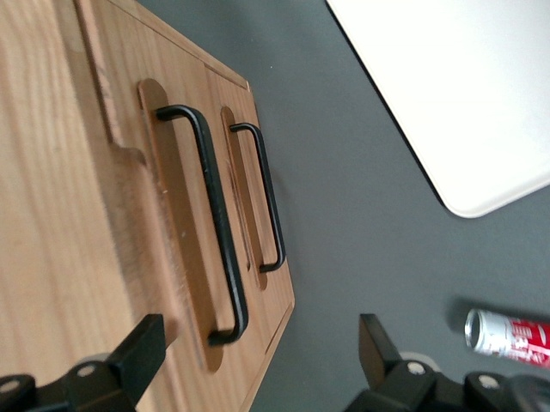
By my estimate, pixel (397, 178) is 44.8 cm from the camera.
By my estimate, pixel (193, 157) is 25.5 cm from the camera.
By my estimate, pixel (339, 168) is 46.4 cm from the camera.
By my estimate, pixel (532, 269) is 42.5 cm from the camera.
By my estimate, pixel (312, 112) is 46.1 cm from the camera.
By my estimate, pixel (458, 324) is 45.8 cm from the camera.
The straight-line distance between pixel (532, 269) and pixel (193, 157) is 44.6 cm.
